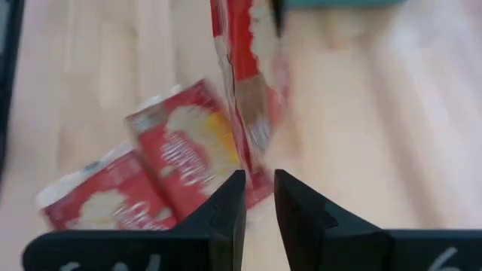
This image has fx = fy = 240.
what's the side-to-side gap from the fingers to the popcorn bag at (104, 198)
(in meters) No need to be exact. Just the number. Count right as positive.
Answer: -0.15
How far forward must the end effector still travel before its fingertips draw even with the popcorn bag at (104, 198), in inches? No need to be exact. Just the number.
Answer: 4
